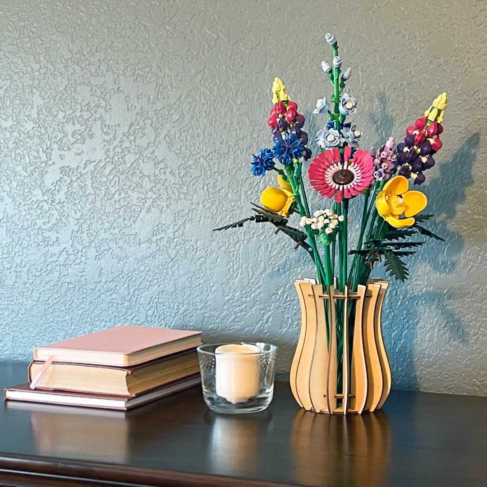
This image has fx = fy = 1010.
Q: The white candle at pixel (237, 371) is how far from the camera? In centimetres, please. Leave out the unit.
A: 125.9
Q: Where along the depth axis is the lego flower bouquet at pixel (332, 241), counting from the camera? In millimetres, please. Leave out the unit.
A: 1292
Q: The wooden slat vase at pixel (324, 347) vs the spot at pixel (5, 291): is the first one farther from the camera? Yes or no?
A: no
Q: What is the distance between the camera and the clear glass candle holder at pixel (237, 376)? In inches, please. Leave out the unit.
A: 49.6
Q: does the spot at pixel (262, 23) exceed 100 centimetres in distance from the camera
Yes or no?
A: yes
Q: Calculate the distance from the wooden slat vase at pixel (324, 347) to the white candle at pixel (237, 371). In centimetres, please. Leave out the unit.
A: 11.3
